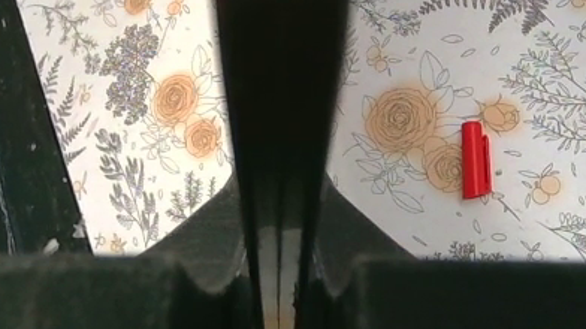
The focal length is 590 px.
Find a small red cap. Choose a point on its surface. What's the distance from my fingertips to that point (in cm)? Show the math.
Where the fingertips would meet: at (283, 157), depth ≈ 14.9 cm
Small red cap: at (476, 150), depth ≈ 31.5 cm
Forward = object depth − fingertip depth = 31.5 − 14.9 = 16.6 cm
Right of the fingertips ≈ 10.2 cm
Down from the fingertips ≈ 1.8 cm
Distance = √(forward² + right² + down²) = √(16.6² + 10.2² + 1.8²) = 19.6 cm
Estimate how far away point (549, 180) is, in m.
0.30
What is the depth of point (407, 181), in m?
0.34
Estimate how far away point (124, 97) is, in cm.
45.5
